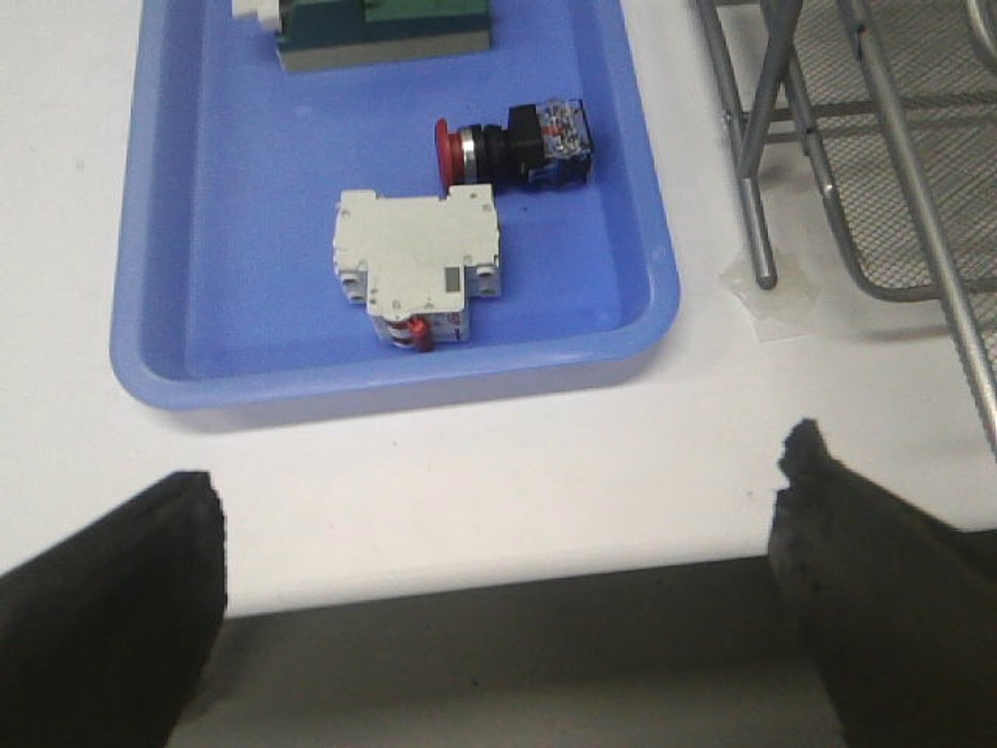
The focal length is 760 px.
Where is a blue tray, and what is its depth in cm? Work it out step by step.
Position in the image: (234, 312)
Edges: (123, 204), (661, 204)
Size in pixels = 661 - 123 = 538 px
True size ≈ 26.2 cm
Depth = focal length × true size / size in pixels = 760 × 26.2 / 538 = 37.0 cm
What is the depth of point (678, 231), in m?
0.398
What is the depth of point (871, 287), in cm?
33.0
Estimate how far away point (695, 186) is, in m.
0.408
